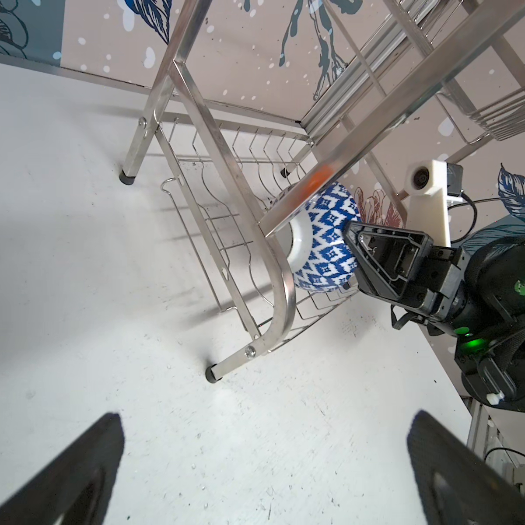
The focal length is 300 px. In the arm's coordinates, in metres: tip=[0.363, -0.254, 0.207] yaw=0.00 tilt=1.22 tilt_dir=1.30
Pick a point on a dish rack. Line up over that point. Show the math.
Dish rack: pixel (240, 192)
Spot straight below the gripper: (104, 473)
Error right in the image: about 0.011 m
Error up in the image: about 0.149 m
Image right, in the arm's axes = (cos(yaw), sin(yaw)) = (cos(0.00), sin(0.00)) = (1.000, 0.000)
Image up, in the arm's axes = (-sin(yaw), cos(yaw)) = (0.000, 1.000)
Move = error right * image right + error up * image up = 0.011 * (1.000, 0.000) + 0.149 * (0.000, 1.000) = (0.011, 0.149) m
Target = tip + move = (0.363, -0.254) + (0.011, 0.149) = (0.374, -0.105) m
Length of the move = sqrt(0.011^2 + 0.149^2) = 0.149 m
Lined up before moving (within 0.02 m)? 0.149 >= 0.02, so no
